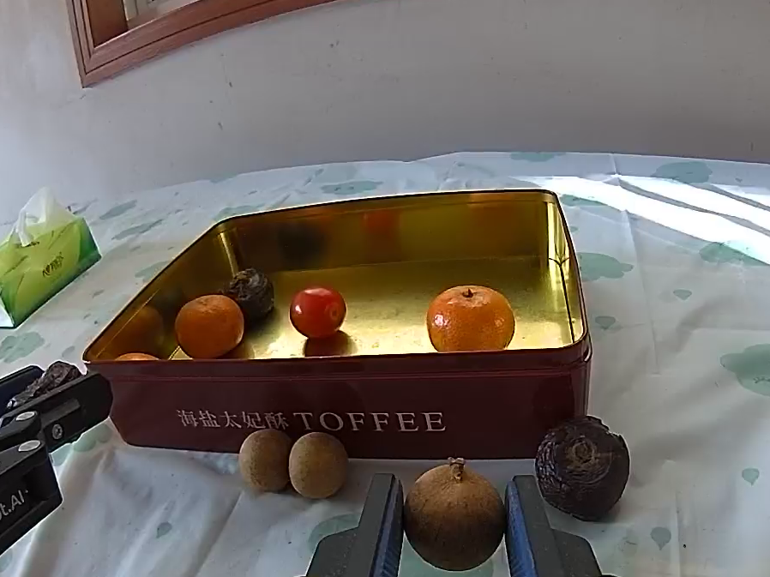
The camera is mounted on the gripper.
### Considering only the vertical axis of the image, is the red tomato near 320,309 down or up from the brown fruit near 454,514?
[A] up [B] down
A

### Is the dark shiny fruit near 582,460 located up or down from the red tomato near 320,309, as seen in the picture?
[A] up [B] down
B

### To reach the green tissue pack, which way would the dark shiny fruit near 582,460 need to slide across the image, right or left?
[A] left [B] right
A

